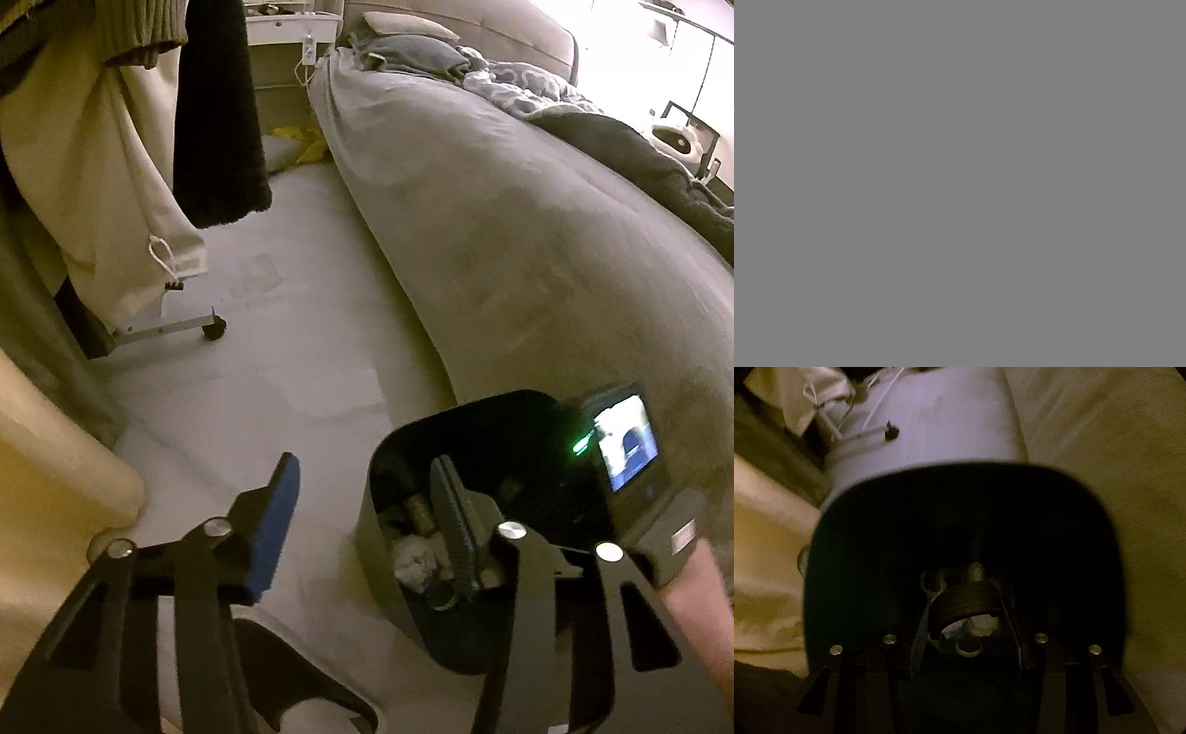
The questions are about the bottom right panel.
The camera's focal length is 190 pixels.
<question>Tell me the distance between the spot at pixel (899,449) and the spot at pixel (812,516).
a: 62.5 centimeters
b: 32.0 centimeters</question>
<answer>b</answer>
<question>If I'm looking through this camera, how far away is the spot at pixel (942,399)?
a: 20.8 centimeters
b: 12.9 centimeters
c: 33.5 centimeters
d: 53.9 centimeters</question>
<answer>d</answer>
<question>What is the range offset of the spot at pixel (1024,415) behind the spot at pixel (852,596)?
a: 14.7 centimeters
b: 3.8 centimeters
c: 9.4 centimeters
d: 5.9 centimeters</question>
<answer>a</answer>
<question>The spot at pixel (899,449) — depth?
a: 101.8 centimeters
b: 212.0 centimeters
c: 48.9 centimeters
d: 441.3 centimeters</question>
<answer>c</answer>
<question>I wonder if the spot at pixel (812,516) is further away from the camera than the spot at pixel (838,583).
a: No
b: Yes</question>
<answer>b</answer>
